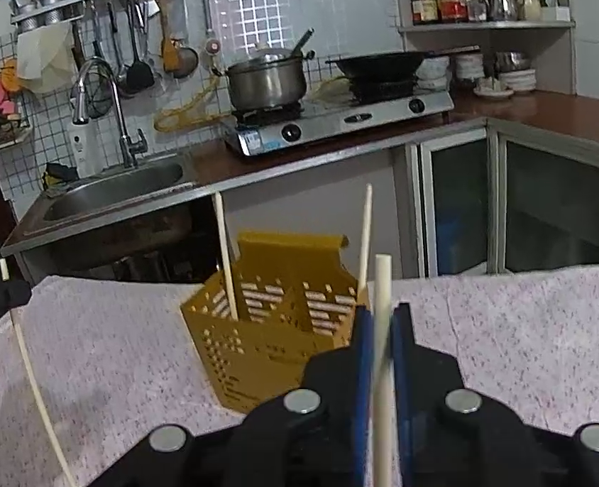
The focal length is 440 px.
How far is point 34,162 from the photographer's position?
1428 millimetres

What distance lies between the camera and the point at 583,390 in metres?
0.339

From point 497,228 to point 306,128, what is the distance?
2.572 ft

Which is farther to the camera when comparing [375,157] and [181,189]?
[375,157]

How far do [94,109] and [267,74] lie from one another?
0.680m

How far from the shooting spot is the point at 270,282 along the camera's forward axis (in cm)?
42.0

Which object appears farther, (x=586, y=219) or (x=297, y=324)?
(x=586, y=219)

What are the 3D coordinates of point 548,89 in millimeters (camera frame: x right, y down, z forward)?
(1079, -670, 1600)

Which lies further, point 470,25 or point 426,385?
point 470,25

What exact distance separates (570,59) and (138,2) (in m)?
1.712

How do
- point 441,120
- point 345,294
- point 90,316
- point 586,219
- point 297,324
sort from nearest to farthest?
point 345,294 < point 297,324 < point 90,316 < point 586,219 < point 441,120

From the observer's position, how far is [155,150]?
1521 mm

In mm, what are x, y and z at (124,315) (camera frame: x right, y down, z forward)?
(-264, 110, 612)

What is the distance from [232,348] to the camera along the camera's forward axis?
14.72 inches

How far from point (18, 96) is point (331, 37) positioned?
4.168 ft

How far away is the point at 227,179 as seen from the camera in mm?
1105

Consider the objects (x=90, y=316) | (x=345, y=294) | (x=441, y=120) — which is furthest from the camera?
(x=441, y=120)

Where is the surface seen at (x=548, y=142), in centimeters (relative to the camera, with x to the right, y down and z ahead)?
(70.9, -28.5, 108.0)

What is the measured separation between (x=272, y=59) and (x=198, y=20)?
478 mm

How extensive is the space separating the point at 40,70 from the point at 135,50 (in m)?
0.344

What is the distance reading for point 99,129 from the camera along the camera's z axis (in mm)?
1453

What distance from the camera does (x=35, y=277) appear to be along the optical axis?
103.0 cm

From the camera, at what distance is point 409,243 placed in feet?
4.742
